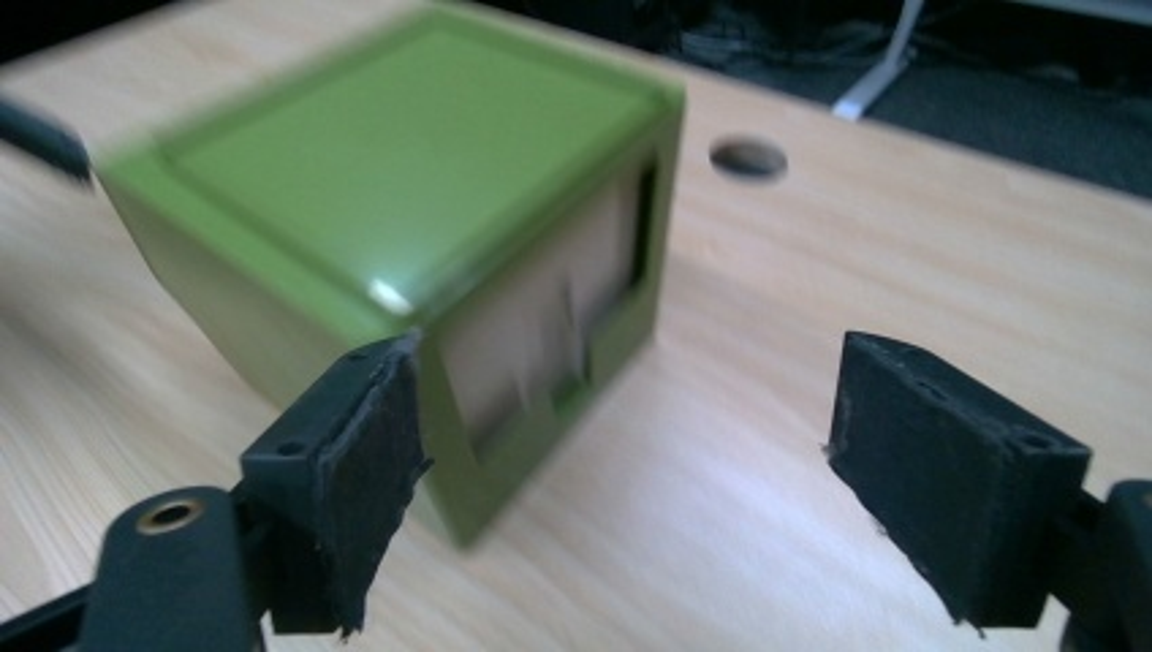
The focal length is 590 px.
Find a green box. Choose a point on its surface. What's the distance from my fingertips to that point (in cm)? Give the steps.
Where the fingertips would meet: at (621, 360), depth ≈ 11.2 cm
Green box: at (425, 191), depth ≈ 17.8 cm
Ahead = object depth − fingertip depth = 17.8 − 11.2 = 6.6 cm
Right of the fingertips ≈ -5.4 cm
Down from the fingertips ≈ -4.7 cm
Total distance = √(ahead² + right² + down²) = √(6.6² + (-5.4)² + (-4.7)²) = 9.7 cm
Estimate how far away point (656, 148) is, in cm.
20.8
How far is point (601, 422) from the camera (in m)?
0.26
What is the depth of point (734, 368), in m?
0.28
